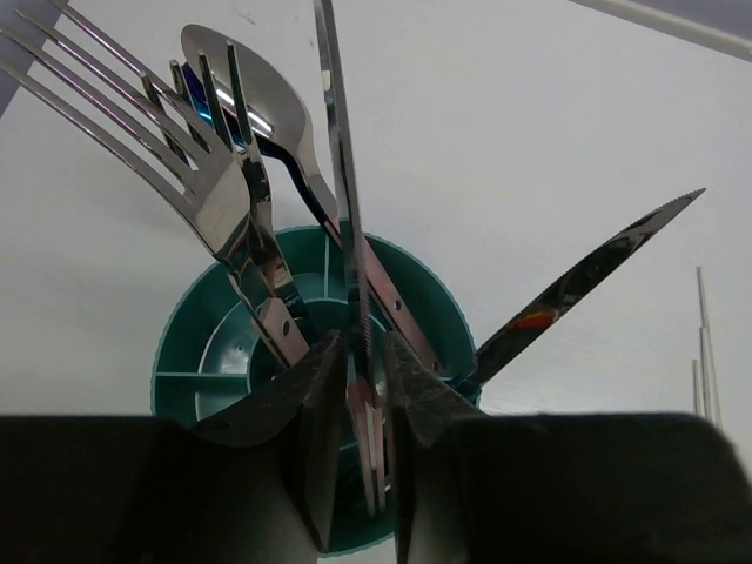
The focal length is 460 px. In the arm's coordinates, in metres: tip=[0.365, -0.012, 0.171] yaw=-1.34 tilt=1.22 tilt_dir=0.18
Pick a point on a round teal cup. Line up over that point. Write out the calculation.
Round teal cup: pixel (213, 361)
Spot straight below the gripper: (334, 391)
Offset right in the image: about -0.064 m
Offset up in the image: about 0.007 m
Image right, in the arm's axes = (cos(yaw), sin(yaw)) = (cos(-1.34), sin(-1.34)) = (0.229, -0.973)
Image up, in the arm's axes = (-sin(yaw), cos(yaw)) = (0.973, 0.229)
Move = offset right * image right + offset up * image up = -0.064 * (0.229, -0.973) + 0.007 * (0.973, 0.229) = (-0.008, 0.064) m
Goal = tip + move = (0.365, -0.012) + (-0.008, 0.064) = (0.357, 0.052) m
Length of the move = sqrt((-0.008)^2 + 0.064^2) = 0.064 m
Lined up already (within 0.02 m)? 0.064 >= 0.02, so no
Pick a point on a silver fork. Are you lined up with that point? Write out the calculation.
Silver fork: pixel (213, 205)
Spot straight below the gripper: (334, 391)
Offset right in the image: about -0.045 m
Offset up in the image: about 0.031 m
Image right, in the arm's axes = (cos(yaw), sin(yaw)) = (cos(-1.34), sin(-1.34)) = (0.229, -0.973)
Image up, in the arm's axes = (-sin(yaw), cos(yaw)) = (0.973, 0.229)
Move = offset right * image right + offset up * image up = -0.045 * (0.229, -0.973) + 0.031 * (0.973, 0.229) = (0.020, 0.051) m
Goal = tip + move = (0.365, -0.012) + (0.020, 0.051) = (0.385, 0.039) m
Length of the move = sqrt(0.020^2 + 0.051^2) = 0.055 m
Lined up (within 0.02 m)? 0.055 >= 0.02, so no
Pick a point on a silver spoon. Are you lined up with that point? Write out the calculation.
Silver spoon: pixel (277, 112)
Spot straight below the gripper: (334, 391)
Offset right in the image: about -0.034 m
Offset up in the image: about 0.099 m
Image right, in the arm's axes = (cos(yaw), sin(yaw)) = (cos(-1.34), sin(-1.34)) = (0.229, -0.973)
Image up, in the arm's axes = (-sin(yaw), cos(yaw)) = (0.973, 0.229)
Move = offset right * image right + offset up * image up = -0.034 * (0.229, -0.973) + 0.099 * (0.973, 0.229) = (0.089, 0.056) m
Goal = tip + move = (0.365, -0.012) + (0.089, 0.056) = (0.454, 0.044) m
Length of the move = sqrt(0.089^2 + 0.056^2) = 0.105 m
Lined up (within 0.02 m)? 0.105 >= 0.02, so no
